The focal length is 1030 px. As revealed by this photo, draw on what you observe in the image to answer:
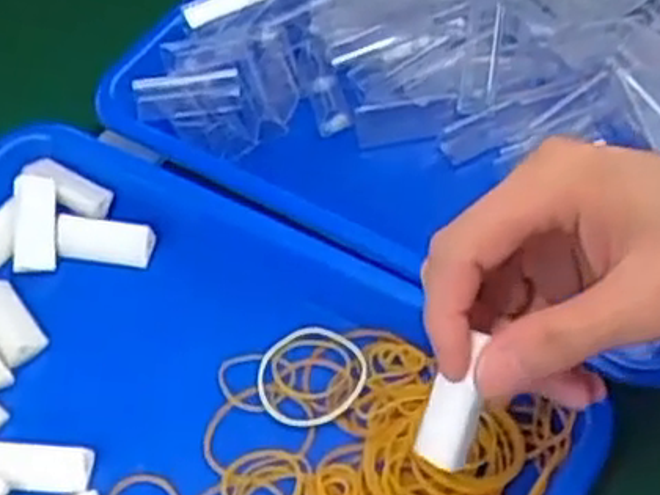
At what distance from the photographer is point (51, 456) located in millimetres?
432

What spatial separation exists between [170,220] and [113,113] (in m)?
0.07

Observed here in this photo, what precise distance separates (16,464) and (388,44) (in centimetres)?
26.9

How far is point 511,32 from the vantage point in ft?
1.72

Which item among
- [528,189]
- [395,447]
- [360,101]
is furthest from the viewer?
[360,101]

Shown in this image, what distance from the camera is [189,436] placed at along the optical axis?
17.75 inches

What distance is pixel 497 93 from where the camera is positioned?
1.703 feet

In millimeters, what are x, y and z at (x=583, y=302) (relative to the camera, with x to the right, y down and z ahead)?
(80, 17, 320)

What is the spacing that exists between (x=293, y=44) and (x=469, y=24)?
96 mm

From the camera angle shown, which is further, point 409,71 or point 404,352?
point 409,71

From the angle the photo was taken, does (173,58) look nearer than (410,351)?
No

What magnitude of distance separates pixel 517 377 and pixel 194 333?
0.665 ft

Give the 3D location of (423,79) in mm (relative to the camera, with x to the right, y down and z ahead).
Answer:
(48, -87, 525)

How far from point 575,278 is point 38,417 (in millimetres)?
243

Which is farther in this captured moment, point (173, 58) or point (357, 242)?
point (173, 58)

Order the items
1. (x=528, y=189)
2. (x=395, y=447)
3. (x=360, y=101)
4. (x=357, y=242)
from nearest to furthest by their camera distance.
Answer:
(x=528, y=189), (x=395, y=447), (x=357, y=242), (x=360, y=101)

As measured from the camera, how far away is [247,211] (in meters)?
0.48

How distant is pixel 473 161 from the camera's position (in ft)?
1.70

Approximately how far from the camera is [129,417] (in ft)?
1.50

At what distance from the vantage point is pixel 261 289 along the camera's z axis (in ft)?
1.56

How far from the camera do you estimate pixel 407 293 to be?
45.2 cm

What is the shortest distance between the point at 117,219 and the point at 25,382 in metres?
0.09

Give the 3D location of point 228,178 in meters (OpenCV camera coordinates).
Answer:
(-0.049, -0.033, 0.497)
